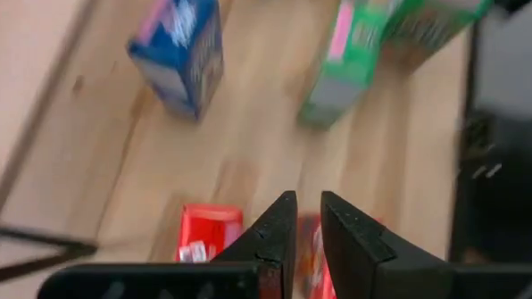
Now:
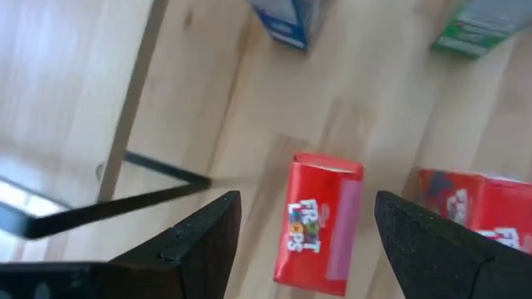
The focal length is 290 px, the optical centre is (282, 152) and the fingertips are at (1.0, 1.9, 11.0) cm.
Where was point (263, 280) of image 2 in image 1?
out of view
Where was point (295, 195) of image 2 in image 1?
[185, 239]
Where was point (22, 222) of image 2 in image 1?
out of view
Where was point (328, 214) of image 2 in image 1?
[214, 252]
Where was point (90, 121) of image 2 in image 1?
out of view
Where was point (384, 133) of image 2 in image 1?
[266, 186]
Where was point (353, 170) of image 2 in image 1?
[234, 215]
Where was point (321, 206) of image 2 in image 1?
[209, 246]
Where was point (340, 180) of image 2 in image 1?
[225, 223]
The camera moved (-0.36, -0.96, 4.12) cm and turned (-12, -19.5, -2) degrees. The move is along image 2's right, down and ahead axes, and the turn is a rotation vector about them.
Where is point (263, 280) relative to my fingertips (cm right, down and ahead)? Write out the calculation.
Same point in image 1: out of view, so can't triangulate
Depth ≈ 28.9 cm
Right of the camera = (x - centre x) · depth / focal length = (263 - 282) · 28.9 / 290 = -1.9 cm
Down from the camera = (y - centre y) · depth / focal length = (280 - 152) · 28.9 / 290 = 12.8 cm
Offset = (right, down, depth) - fingertips = (-1.9, 12.8, 28.9) - (1.0, 1.9, 11.0) = (-2.9, 10.9, 17.9) cm
Between the fingers? no
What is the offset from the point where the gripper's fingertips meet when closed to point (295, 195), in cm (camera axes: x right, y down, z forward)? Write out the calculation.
Same point in image 1: (185, 239)
Lens distortion: small
Corrected for the turn = (185, 239) rotated by (12, 19.5, 2) degrees = (287, 171)
Disparity in y = 171 - 195 = -24 px
Pixels from centre = 171 - 152 = 19 px
Depth = (focal length · move down - pixels from centre · move ahead) / disparity = (290 · (-0.96) - 19 · 4.12) / (-24) = (-278.4 - 78.28) / (-24) = -356.68 / (-24) = 14.9 cm
Right of the camera = (x - centre x) · depth / focal length = (295 - 282) · 14.9 / 290 = 0.7 cm
Down from the camera = (y - centre y) · depth / focal length = (195 - 152) · 14.9 / 290 = 2.2 cm
Offset = (right, down, depth) - fingertips = (0.7, 2.2, 14.9) - (1.0, 1.9, 11.0) = (-0.3, 0.3, 3.9) cm
Between the fingers? no
